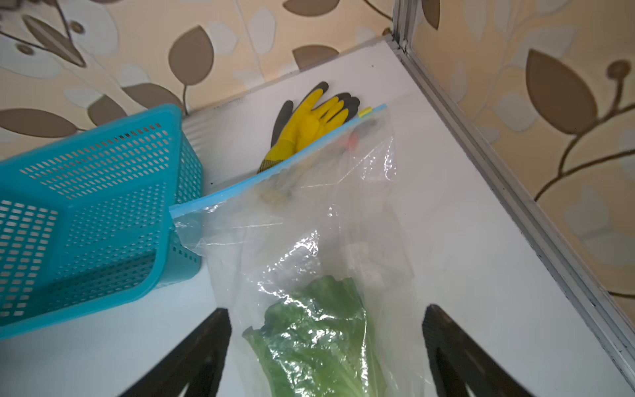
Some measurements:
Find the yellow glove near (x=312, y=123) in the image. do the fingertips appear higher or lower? Lower.
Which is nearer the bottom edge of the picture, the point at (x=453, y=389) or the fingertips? The point at (x=453, y=389).
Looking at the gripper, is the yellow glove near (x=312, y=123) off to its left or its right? Left.
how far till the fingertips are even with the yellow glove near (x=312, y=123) 334mm.
